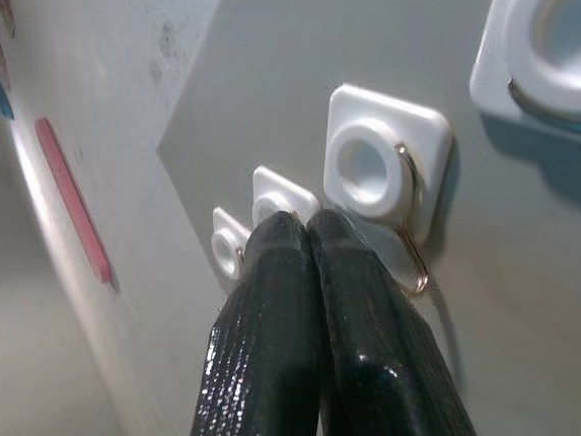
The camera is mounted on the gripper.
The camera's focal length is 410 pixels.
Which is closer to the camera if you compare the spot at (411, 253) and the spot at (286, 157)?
the spot at (411, 253)
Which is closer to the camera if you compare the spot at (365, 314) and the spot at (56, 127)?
the spot at (365, 314)
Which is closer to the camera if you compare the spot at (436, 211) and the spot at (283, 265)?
the spot at (283, 265)
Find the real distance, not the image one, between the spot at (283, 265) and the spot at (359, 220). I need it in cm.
7.3 centimetres
